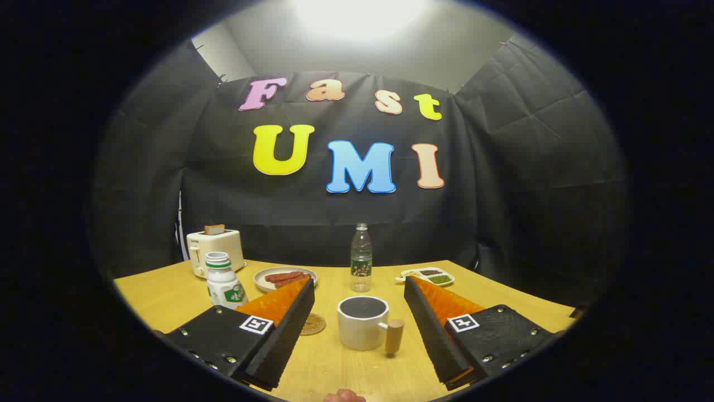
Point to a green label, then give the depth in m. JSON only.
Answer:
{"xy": [234, 295], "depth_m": 0.176}

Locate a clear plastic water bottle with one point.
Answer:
(361, 258)

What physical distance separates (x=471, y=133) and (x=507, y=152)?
319mm

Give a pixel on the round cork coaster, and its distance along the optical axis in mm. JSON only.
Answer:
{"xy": [313, 324], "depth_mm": 277}

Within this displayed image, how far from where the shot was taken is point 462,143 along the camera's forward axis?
96.2 centimetres

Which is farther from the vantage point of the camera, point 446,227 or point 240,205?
point 446,227

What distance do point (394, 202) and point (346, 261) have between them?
0.398 metres

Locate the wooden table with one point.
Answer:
(167,296)

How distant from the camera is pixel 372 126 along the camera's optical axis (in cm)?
89.4

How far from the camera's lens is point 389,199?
0.886 meters

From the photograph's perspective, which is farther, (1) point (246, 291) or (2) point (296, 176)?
(2) point (296, 176)

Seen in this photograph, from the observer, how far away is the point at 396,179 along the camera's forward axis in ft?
2.954

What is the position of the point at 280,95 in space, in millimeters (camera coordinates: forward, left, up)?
(796, 481, 760)

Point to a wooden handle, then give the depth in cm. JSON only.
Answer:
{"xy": [394, 337], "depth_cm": 17.3}

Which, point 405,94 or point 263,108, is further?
point 405,94

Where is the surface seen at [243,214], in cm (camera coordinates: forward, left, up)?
(73.1, 56.1, -3.3)

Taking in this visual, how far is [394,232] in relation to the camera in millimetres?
880

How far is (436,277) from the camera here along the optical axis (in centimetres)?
51.2

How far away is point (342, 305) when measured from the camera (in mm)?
239

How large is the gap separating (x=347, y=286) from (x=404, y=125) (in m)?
0.957

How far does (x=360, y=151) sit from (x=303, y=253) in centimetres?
62.5

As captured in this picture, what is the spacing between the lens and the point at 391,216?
2.891 ft
